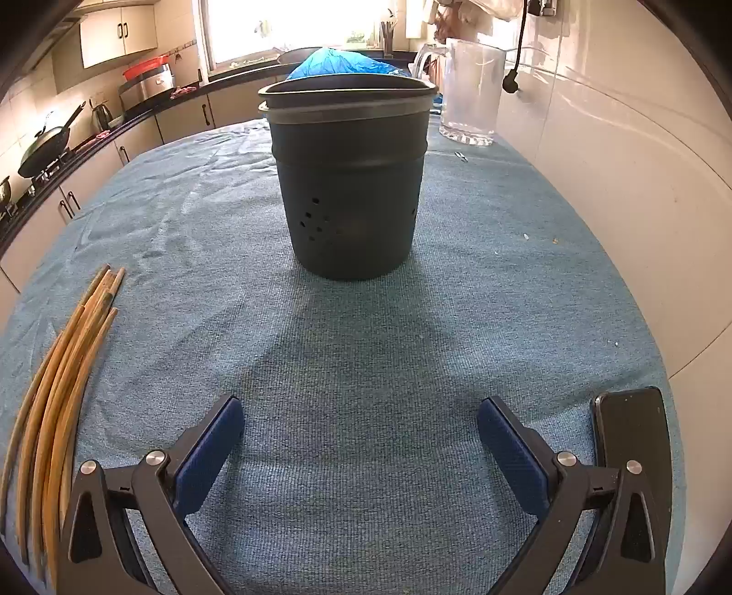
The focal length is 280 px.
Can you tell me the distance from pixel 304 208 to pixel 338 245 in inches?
0.96

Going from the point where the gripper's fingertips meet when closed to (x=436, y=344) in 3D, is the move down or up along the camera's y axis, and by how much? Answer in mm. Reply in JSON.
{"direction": "up", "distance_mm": 23}

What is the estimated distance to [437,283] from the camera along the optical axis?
15.2 centimetres

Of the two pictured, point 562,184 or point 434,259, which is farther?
point 562,184

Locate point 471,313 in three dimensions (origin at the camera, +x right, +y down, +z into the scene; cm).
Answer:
(5.8, -0.2, 13.9)

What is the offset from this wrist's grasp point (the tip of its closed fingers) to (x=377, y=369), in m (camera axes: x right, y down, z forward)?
(0.006, -0.014, -0.007)

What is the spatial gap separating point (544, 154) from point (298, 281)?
0.51m

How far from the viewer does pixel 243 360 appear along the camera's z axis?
0.12 m

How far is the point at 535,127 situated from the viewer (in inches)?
14.49

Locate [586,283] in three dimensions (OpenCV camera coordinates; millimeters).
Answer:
(165, -24, 155)

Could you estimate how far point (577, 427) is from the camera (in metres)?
0.10

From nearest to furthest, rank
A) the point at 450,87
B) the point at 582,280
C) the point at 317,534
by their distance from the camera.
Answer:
the point at 317,534 < the point at 582,280 < the point at 450,87

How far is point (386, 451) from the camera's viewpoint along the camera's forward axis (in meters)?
0.10

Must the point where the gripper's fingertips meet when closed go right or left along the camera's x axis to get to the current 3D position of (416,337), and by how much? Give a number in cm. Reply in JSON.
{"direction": "right", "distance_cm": 2.5}

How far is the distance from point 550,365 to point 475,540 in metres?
0.09

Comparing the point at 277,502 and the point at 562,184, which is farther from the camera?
the point at 562,184

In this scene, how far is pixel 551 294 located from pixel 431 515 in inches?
5.71

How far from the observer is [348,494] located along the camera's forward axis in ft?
0.30

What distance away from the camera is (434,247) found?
0.556ft

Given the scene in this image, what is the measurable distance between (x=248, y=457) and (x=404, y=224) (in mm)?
130

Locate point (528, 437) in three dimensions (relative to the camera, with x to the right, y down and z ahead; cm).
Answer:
(5.5, 3.9, 7.4)

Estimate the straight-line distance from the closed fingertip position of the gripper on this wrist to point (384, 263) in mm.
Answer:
69

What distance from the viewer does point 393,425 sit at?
10.7cm

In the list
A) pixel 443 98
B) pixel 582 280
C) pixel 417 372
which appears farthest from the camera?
pixel 443 98

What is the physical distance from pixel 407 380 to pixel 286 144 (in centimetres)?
11.0

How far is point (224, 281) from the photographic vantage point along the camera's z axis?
15.5cm

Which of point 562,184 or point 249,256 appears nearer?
point 249,256
